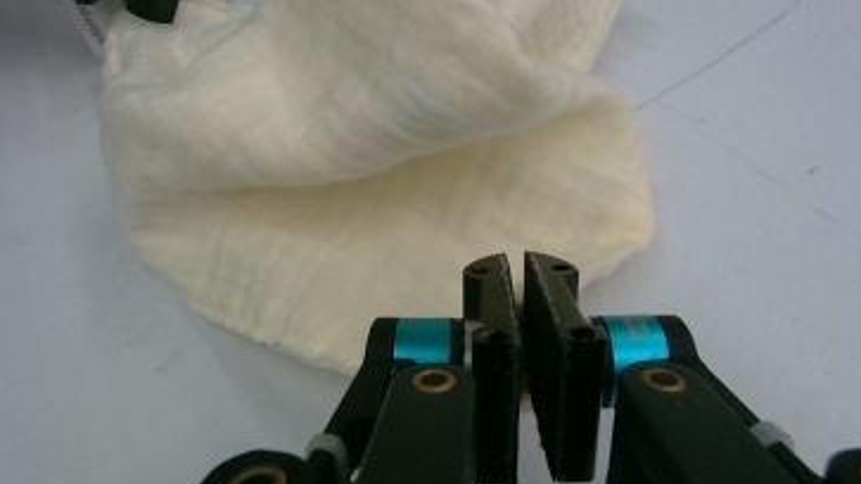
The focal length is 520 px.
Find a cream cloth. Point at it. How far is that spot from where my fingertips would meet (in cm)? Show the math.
Where the fingertips would meet: at (502, 319), depth ≈ 11.2 cm
Cream cloth: at (292, 84), depth ≈ 11.7 cm
Ahead = object depth - fingertip depth = 11.7 - 11.2 = 0.5 cm
Right of the fingertips ≈ -4.7 cm
Down from the fingertips ≈ -5.3 cm
Straight-line distance = √(ahead² + right² + down²) = √(0.5² + (-4.7)² + (-5.3)²) = 7.1 cm
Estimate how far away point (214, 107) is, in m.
0.116
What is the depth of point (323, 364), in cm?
12.3
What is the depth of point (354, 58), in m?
0.109
